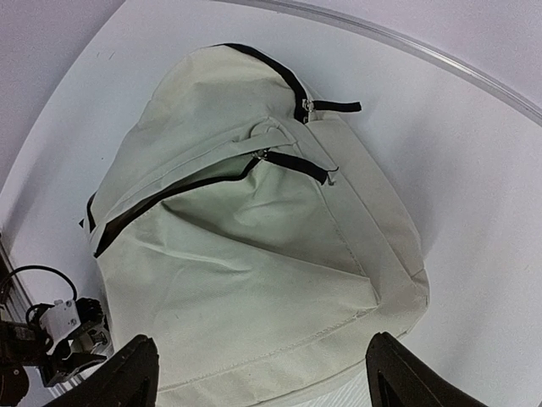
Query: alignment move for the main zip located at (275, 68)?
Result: right by 0.9 cm, up by 8.9 cm
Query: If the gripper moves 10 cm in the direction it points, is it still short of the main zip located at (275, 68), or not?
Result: yep
